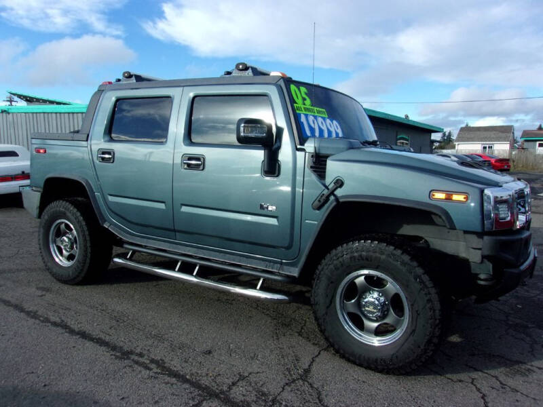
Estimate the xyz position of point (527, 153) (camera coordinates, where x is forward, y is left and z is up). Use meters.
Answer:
(35.50, -20.84, 4.06)

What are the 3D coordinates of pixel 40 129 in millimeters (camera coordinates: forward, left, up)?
(17484, 9258, 2950)

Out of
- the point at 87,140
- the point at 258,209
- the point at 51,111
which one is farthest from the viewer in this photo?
the point at 51,111

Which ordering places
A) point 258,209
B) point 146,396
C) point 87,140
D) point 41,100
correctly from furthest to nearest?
point 41,100 → point 87,140 → point 258,209 → point 146,396

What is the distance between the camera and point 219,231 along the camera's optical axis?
147 inches

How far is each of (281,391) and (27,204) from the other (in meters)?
3.86

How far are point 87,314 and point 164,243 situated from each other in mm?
919

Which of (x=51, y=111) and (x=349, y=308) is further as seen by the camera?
(x=51, y=111)

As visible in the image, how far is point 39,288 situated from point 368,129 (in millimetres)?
3802

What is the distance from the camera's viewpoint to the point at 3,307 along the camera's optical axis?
407 centimetres

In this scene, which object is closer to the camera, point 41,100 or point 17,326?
point 17,326

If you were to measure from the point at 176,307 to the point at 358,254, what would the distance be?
2025mm

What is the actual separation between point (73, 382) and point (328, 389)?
65.2 inches

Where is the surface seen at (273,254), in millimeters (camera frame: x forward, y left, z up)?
(3535, -19, -415)

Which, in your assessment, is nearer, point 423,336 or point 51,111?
point 423,336

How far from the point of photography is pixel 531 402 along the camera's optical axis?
2.73 meters

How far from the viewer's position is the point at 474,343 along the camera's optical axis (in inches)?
141

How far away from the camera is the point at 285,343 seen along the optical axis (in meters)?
3.49

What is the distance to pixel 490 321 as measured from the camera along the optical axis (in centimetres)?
405

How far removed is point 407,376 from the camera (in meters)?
3.00

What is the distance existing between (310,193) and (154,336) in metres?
1.72

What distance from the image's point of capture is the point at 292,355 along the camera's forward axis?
10.8 feet

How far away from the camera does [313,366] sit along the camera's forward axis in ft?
10.2
